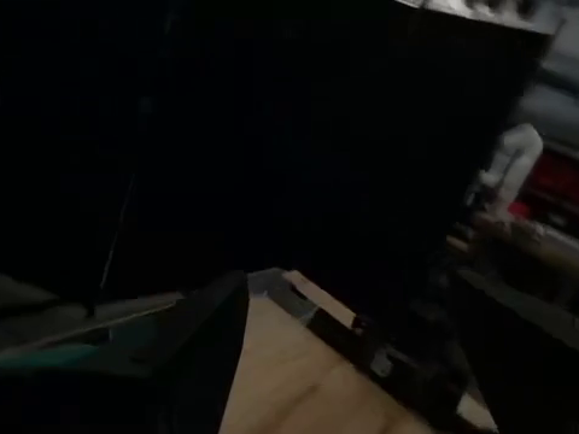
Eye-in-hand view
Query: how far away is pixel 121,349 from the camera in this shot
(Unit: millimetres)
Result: 64 mm
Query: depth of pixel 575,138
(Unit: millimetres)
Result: 4091 mm
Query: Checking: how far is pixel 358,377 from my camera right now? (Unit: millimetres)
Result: 772 mm
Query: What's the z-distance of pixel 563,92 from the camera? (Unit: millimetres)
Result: 4099 mm
